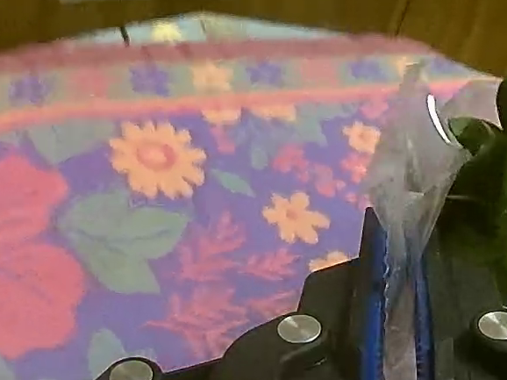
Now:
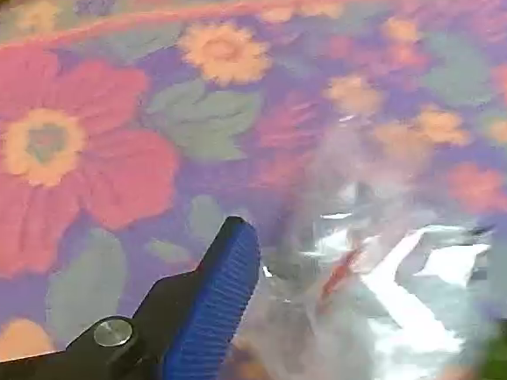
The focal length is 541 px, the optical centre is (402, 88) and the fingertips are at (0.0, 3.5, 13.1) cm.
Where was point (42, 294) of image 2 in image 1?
out of view
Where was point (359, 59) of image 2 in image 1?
[307, 173]
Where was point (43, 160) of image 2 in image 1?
out of view
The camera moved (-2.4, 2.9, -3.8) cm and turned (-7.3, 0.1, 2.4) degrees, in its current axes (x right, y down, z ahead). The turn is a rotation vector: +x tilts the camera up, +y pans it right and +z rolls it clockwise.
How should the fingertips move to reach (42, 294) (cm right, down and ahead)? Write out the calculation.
Match in image 1: out of view, so can't triangulate
Estimated depth ≈ 15.5 cm
Right of the camera ≈ -13.2 cm
Down from the camera ≈ 7.5 cm
From the fingertips = (right, down, depth) - fingertips = (-13.2, 7.5, 15.5) - (0.0, 3.5, 13.1) = (-13.2, 4.0, 2.4) cm
Between the fingers? no
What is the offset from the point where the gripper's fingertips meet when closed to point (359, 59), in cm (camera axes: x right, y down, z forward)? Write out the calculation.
Match in image 1: (307, 173)
Lens distortion: small
Corrected for the turn = (307, 173) rotated by (7.3, -0.1, -2.4) degrees = (309, 107)
Disparity in x = 309 - 359 = -50 px
Pixels from centre = 309 - 402 = -93 px
Depth = (focal length · move right - pixels from centre · move ahead) / disparity = (541 · (-2.4) - (-93) · (-3.8)) / (-50) = (-1298.4 - 353.4) / (-50) = -1651.8 / (-50) = 33.0 cm
Right of the camera = (x - centre x) · depth / focal length = (359 - 402) · 33.0 / 541 = -2.6 cm
Down from the camera = (y - centre y) · depth / focal length = (59 - 88) · 33.0 / 541 = -1.8 cm
From the fingertips = (right, down, depth) - fingertips = (-2.6, -1.8, 33.0) - (0.0, 3.5, 13.1) = (-2.6, -5.3, 19.9) cm
Between the fingers? no
